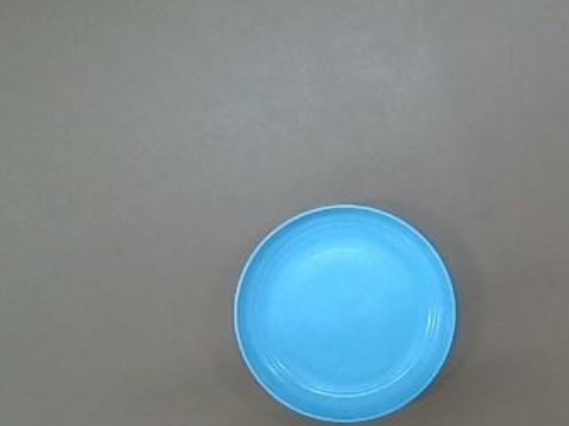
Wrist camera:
The true width of the blue plate is 0.197 m.
The camera is separated from the blue plate by 0.604 m.
